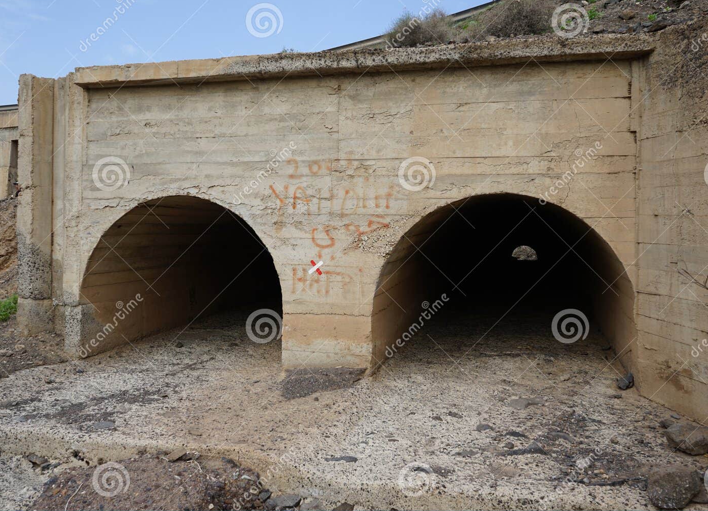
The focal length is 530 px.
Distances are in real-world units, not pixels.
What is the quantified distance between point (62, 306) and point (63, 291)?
11.9 inches

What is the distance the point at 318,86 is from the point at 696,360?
15.9 feet

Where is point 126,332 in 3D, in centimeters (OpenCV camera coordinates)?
(-338, 115, 779)

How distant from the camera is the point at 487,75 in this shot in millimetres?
5971

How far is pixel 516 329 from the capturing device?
8.34 meters

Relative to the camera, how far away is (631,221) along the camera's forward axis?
559 centimetres

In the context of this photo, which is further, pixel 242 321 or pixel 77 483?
pixel 242 321

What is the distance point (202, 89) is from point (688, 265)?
5725 millimetres

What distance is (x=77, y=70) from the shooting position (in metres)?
6.93

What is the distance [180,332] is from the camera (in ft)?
28.6

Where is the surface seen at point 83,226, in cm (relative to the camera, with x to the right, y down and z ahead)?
(-361, -39, 702)

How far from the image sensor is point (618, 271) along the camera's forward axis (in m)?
5.94

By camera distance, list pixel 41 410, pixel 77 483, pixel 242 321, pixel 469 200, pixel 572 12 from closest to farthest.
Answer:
pixel 77 483, pixel 41 410, pixel 469 200, pixel 242 321, pixel 572 12

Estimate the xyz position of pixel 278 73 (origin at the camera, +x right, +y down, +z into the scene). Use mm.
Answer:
(-898, -2162, 6317)

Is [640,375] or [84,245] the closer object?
[640,375]

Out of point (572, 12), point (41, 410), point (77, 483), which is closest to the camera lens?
point (77, 483)

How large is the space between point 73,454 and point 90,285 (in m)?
3.06

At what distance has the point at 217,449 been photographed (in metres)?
4.49

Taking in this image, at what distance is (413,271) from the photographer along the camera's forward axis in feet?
25.5

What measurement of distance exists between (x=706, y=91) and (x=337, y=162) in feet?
12.0

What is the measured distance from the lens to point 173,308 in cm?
892

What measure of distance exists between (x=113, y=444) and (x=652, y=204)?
5639 millimetres
